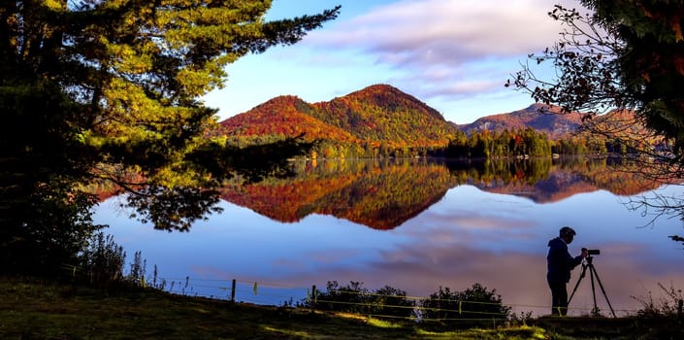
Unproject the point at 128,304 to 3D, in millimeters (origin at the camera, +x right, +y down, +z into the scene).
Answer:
(-4564, 2873, 9469)

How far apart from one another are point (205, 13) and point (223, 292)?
12.0m

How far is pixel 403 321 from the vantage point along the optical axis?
11.6m

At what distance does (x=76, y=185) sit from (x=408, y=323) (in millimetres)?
9859

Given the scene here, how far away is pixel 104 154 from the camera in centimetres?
1119

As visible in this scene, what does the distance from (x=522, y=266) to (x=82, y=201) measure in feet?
70.2

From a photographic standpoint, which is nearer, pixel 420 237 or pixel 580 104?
pixel 580 104

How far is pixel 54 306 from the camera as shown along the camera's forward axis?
8531mm

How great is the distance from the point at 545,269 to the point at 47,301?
74.8ft

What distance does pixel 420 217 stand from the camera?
4525 centimetres

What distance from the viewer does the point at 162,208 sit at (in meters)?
12.3

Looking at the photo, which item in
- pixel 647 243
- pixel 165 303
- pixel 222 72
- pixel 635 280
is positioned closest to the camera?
pixel 165 303

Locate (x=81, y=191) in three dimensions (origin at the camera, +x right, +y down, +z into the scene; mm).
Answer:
(-7483, 626, 12695)

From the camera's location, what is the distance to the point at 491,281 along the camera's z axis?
870 inches

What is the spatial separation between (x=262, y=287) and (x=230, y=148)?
37.2 ft

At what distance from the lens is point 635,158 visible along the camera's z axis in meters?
7.44

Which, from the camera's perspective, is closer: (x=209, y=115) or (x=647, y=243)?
(x=209, y=115)

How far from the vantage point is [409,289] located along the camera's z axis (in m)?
21.3

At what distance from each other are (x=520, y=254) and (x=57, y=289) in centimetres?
2472

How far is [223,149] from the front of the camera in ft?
38.4

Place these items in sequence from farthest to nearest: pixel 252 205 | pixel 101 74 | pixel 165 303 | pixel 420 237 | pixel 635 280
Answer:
pixel 252 205, pixel 420 237, pixel 635 280, pixel 101 74, pixel 165 303

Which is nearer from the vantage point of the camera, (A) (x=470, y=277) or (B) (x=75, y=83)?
(B) (x=75, y=83)

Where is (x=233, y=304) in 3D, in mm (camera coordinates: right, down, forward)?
(-2581, 3191, 10516)
